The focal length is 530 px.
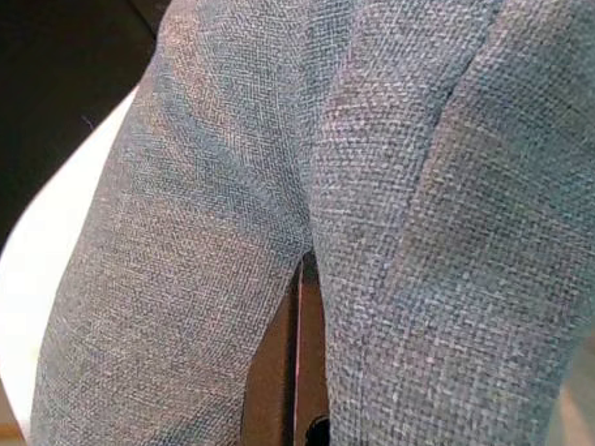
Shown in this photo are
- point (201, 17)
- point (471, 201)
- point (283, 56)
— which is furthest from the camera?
point (201, 17)

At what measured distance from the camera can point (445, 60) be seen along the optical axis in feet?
0.22

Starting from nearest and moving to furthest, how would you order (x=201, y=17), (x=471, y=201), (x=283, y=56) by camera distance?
(x=471, y=201) < (x=283, y=56) < (x=201, y=17)

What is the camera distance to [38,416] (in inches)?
5.58

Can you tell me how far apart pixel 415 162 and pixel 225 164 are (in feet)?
0.20

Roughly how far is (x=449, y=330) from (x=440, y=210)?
1.4 centimetres

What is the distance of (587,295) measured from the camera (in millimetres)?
68

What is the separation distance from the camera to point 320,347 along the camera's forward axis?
7.4 cm

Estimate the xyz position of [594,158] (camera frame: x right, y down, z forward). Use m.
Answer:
(0.040, -0.009, 0.070)

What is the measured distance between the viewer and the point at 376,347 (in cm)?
6.4

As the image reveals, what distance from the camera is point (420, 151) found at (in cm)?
6.5

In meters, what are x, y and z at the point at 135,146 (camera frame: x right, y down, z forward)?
(-0.043, -0.020, 0.140)

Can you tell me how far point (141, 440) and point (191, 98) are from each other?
75 millimetres

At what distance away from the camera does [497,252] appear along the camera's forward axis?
6.5 centimetres

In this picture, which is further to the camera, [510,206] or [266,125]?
[266,125]

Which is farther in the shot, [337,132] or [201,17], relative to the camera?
[201,17]

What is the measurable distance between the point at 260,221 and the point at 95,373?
0.171 feet

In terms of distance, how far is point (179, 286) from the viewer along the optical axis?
121mm

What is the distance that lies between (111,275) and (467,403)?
0.10m

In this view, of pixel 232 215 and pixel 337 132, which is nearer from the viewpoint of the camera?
pixel 337 132

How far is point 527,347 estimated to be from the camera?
0.06m

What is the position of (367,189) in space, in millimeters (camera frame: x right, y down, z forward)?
(9, -4, 68)
